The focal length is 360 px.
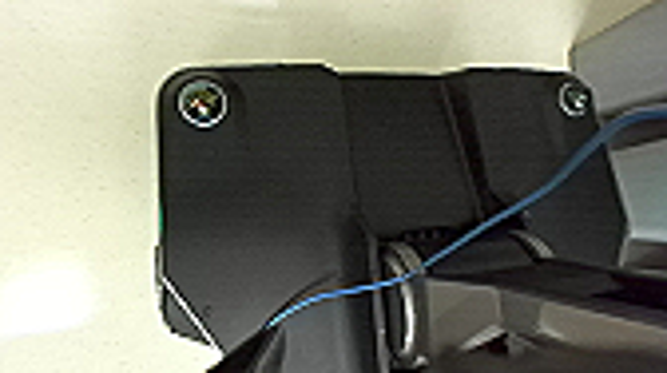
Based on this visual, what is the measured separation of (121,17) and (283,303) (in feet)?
2.08

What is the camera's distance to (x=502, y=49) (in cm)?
89.8

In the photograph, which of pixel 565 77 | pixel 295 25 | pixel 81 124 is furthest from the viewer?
pixel 295 25

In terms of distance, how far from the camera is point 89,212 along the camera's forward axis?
25.36 inches

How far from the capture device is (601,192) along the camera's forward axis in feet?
1.77

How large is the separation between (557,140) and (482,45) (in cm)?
44.8

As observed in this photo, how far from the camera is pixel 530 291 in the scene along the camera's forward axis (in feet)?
0.81

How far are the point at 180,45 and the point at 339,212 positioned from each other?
1.676 feet

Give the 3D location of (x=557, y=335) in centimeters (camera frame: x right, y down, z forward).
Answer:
(13.7, 9.1, 22.1)

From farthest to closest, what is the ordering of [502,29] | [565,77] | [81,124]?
[502,29], [81,124], [565,77]

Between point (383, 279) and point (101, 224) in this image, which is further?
point (101, 224)

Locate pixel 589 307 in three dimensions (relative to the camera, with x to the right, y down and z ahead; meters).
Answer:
(0.145, 0.069, 0.204)

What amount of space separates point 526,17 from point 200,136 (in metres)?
0.90

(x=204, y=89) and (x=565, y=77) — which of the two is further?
(x=565, y=77)

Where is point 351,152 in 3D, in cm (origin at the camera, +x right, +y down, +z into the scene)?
(2.2, -4.2, 45.0)

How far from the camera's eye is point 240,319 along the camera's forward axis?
1.279ft

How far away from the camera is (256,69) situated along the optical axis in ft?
1.45

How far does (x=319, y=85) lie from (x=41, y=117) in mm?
535

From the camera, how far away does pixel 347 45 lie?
79.2cm

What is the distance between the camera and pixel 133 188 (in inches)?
26.08

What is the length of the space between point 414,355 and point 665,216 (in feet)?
2.25

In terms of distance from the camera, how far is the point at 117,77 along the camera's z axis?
67.1 cm
